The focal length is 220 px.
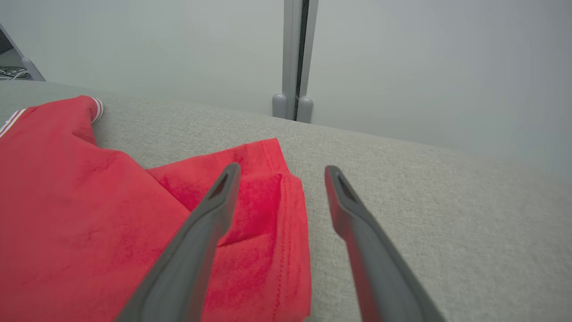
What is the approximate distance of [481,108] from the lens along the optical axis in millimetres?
452

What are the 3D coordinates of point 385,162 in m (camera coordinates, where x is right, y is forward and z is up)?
(0.123, 0.266, -0.004)

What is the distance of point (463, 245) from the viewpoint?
0.193 meters

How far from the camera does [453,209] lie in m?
0.220

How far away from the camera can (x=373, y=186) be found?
0.234 m

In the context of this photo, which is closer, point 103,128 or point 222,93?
point 103,128

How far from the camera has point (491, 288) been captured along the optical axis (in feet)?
0.550

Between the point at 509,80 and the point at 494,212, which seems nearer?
the point at 494,212

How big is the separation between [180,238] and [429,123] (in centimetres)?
58.7

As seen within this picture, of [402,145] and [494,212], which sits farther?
[402,145]

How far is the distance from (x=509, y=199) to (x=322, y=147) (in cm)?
22.0

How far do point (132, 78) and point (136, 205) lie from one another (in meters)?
0.608

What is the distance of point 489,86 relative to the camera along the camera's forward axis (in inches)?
16.36

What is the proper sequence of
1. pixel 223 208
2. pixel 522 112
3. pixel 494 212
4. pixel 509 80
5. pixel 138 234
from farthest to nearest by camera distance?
1. pixel 522 112
2. pixel 509 80
3. pixel 494 212
4. pixel 138 234
5. pixel 223 208

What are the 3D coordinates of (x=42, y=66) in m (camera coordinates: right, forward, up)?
(-0.811, 0.687, 0.309)

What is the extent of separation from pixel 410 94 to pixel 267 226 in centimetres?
44.2

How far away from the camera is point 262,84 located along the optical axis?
0.534 meters

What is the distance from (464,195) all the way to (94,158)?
1.287ft

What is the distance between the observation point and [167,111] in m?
0.310

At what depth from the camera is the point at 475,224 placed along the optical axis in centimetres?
21.0

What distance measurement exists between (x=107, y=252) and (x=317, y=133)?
0.247 meters

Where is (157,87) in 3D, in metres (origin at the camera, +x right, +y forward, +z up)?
(-0.370, 0.629, 0.207)

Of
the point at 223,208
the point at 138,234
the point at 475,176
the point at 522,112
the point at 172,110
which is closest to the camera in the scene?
the point at 223,208
